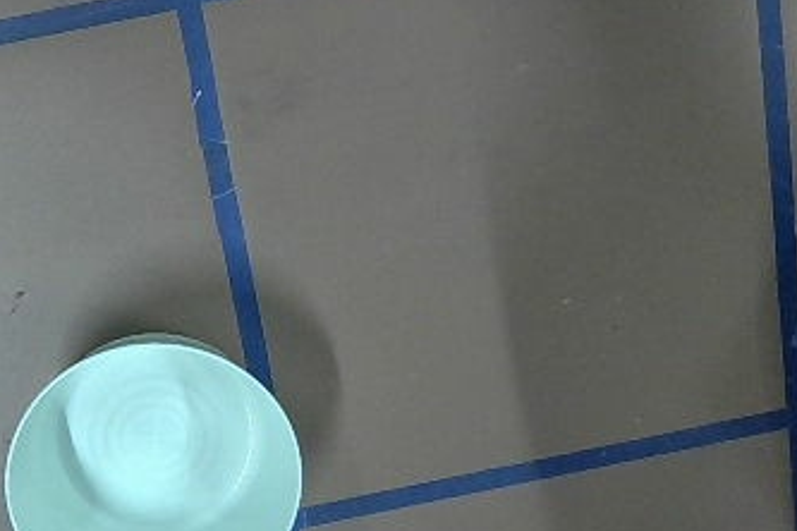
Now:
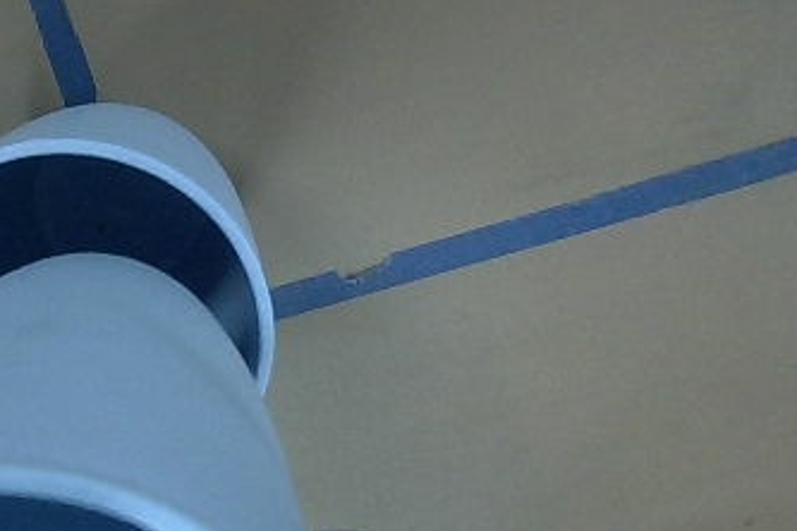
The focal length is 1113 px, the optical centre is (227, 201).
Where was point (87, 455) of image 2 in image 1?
out of view
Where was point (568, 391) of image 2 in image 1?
out of view
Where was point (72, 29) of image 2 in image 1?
out of view
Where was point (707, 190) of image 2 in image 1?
out of view
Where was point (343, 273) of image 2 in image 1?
out of view
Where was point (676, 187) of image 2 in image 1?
out of view
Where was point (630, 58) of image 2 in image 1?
out of view
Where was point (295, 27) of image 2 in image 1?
out of view
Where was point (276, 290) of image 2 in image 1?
out of view
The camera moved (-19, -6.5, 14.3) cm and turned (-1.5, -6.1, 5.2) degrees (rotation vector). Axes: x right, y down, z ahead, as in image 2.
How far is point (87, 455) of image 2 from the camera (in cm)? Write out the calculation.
Match in image 1: out of view, so can't triangulate
Estimated depth ≈ 12.7 cm
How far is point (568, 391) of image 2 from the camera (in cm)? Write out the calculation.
Match in image 1: out of view, so can't triangulate
Estimated depth ≈ 32.4 cm
